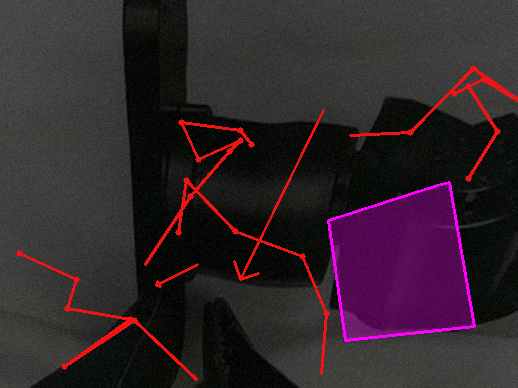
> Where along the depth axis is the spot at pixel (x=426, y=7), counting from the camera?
123 mm.
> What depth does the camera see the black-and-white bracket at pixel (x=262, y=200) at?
138 mm.
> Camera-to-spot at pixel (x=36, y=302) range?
144 mm.
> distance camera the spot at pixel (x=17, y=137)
124 mm.
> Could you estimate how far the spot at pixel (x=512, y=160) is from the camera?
142 mm.
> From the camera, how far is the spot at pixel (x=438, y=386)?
172 mm.
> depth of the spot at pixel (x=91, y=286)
144 mm.
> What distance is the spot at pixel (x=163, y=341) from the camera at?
136 mm.
